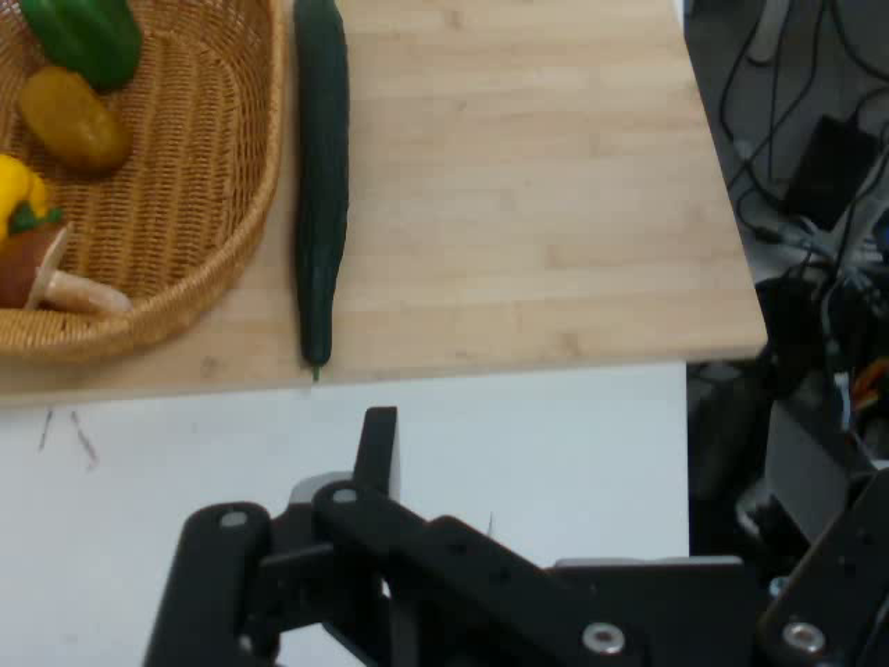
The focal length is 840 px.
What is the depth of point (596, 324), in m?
0.574
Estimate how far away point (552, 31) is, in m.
0.704
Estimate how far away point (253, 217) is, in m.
0.515
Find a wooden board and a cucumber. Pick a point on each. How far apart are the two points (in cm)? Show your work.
Wooden board: at (542, 223), depth ≈ 61.2 cm
Cucumber: at (322, 223), depth ≈ 56.9 cm
Offset across the image ≈ 15.4 cm
Depth offset = 61.2 - 56.9 = 4.3 cm
Total distance = √(offset across the image² + depth offset²) = √(15.4² + 4.3²) = 16.0 cm
